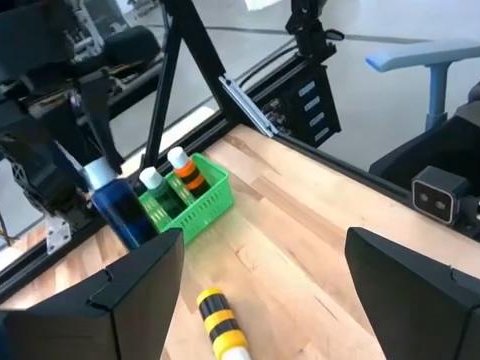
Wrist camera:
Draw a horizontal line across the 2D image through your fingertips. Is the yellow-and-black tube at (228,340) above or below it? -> below
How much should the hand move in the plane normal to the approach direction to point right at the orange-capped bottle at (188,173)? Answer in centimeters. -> left: 8.6 centimeters and down: 10.2 centimeters
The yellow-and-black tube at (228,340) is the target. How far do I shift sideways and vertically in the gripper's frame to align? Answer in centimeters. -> left: 1.9 centimeters and down: 19.9 centimeters
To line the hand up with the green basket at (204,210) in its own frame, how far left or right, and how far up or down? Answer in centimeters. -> left: 5.8 centimeters and down: 14.2 centimeters
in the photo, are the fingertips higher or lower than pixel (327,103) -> lower
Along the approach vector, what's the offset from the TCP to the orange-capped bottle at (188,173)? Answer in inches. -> approx. 15.0 inches
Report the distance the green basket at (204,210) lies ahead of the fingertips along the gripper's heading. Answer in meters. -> approx. 0.330 meters
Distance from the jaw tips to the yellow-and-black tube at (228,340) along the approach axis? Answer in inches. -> approx. 5.9 inches
